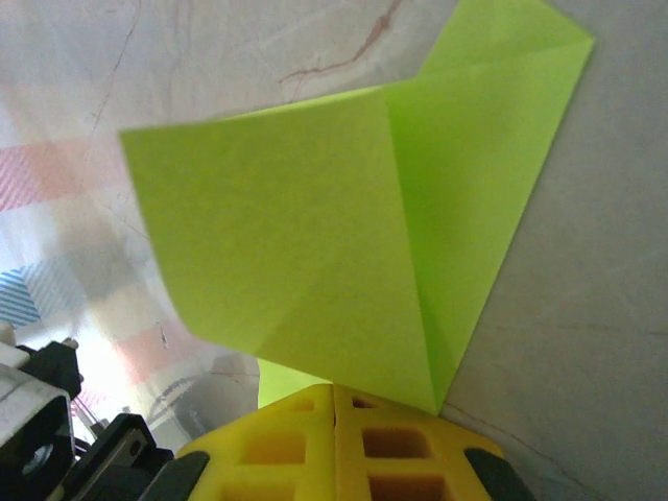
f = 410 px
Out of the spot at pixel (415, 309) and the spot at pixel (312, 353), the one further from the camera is the spot at pixel (312, 353).
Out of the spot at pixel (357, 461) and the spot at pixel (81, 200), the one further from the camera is the spot at pixel (81, 200).
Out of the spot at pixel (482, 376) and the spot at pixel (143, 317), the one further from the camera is the spot at pixel (143, 317).
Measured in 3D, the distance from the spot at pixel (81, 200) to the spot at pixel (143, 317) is 2.5 in.
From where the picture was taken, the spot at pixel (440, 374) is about 2.7 in away.
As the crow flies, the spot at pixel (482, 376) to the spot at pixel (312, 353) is 1.4 in.
